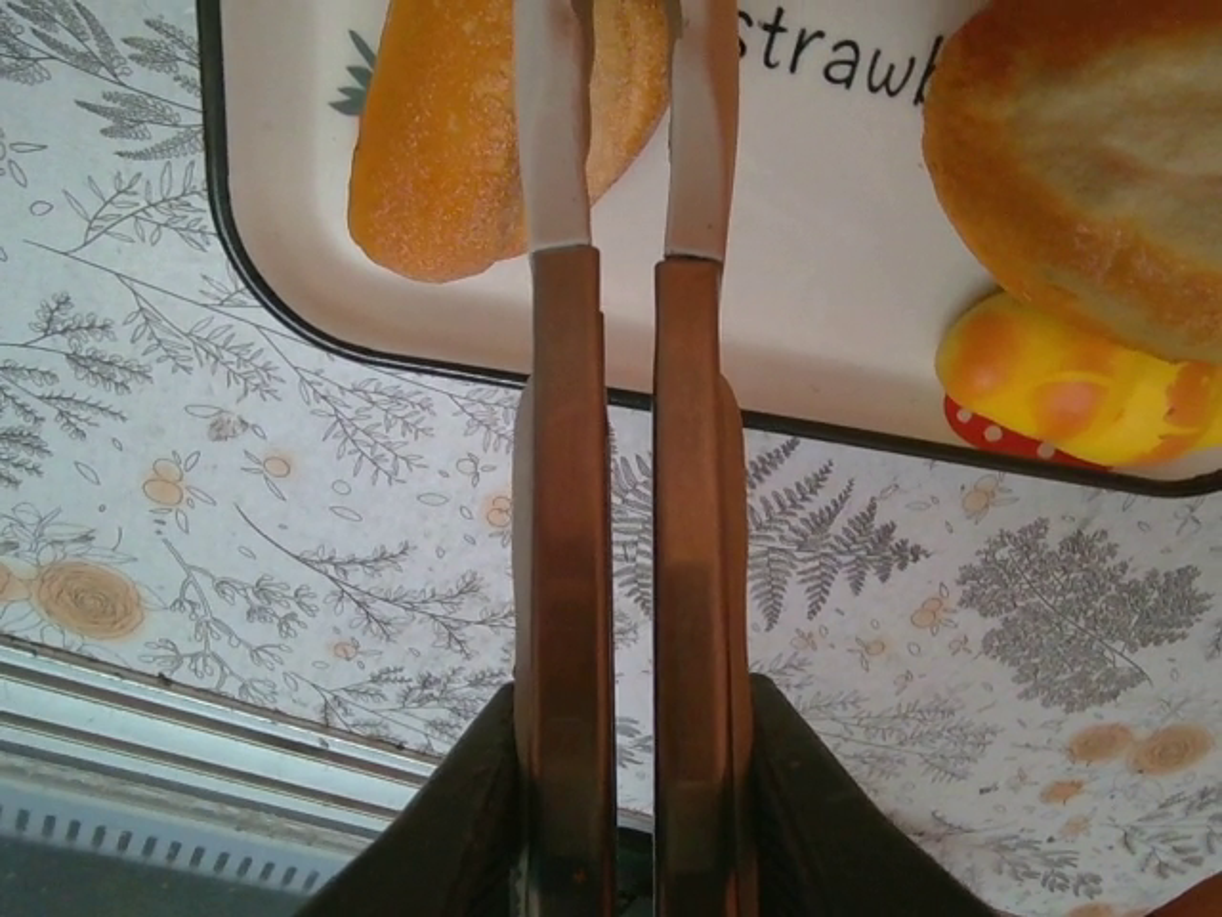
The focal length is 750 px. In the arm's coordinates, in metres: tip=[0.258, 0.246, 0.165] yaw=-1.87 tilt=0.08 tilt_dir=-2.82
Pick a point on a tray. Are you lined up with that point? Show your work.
Tray: at (850, 272)
Where the gripper would land: (598, 316)
Gap right in the image ≈ 0.077 m
Gap up in the image ≈ 0.011 m
Image right, in the arm's axes = (cos(yaw), sin(yaw)) = (cos(-1.87), sin(-1.87)) = (-0.295, -0.956)
Image up, in the arm's axes = (-sin(yaw), cos(yaw)) = (0.956, -0.295)
Move = gap right × image right + gap up × image up = 0.077 × (-0.295, -0.956) + 0.011 × (0.956, -0.295) = (-0.012, -0.077) m
Target = tip + move = (0.258, 0.246) + (-0.012, -0.077) = (0.246, 0.169) m
Length of the move = √((-0.012)² + (-0.077)²) = 0.078 m
Lined up (within 0.02 m)? 0.078 ≥ 0.02, so no
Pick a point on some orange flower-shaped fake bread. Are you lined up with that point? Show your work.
Orange flower-shaped fake bread: at (1075, 109)
Where the gripper would land: (598, 316)
Gap right in the image ≈ 0.102 m
Gap up in the image ≈ 0.060 m
Image right, in the arm's axes = (cos(yaw), sin(yaw)) = (cos(-1.87), sin(-1.87)) = (-0.295, -0.956)
Image up, in the arm's axes = (-sin(yaw), cos(yaw)) = (0.956, -0.295)
Move = gap right × image right + gap up × image up = 0.102 × (-0.295, -0.956) + 0.060 × (0.956, -0.295) = (0.027, -0.115) m
Target = tip + move = (0.258, 0.246) + (0.027, -0.115) = (0.285, 0.131) m
Length of the move = √(0.027² + (-0.115)²) = 0.118 m
Lined up (within 0.02 m)? 0.118 ≥ 0.02, so no
